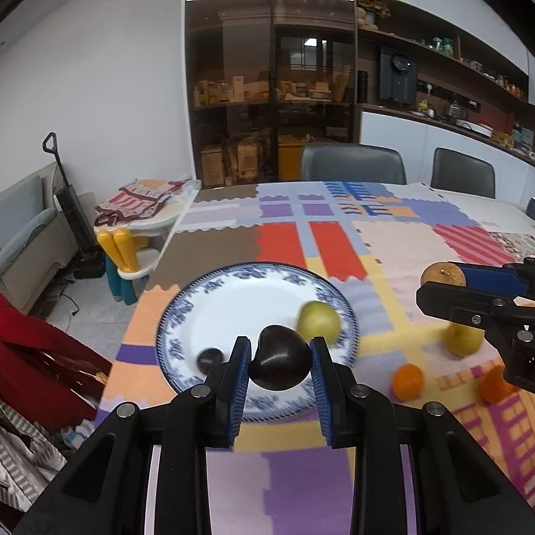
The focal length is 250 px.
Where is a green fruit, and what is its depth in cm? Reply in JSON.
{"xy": [318, 321], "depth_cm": 22.7}
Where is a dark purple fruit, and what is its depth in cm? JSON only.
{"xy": [281, 362], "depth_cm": 10.3}
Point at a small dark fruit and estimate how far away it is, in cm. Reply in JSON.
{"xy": [210, 358], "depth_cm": 22.0}
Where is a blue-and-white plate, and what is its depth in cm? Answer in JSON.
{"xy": [209, 305], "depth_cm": 30.1}
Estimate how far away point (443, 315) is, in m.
0.112
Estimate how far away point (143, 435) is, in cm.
6.1
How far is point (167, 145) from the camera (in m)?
1.326
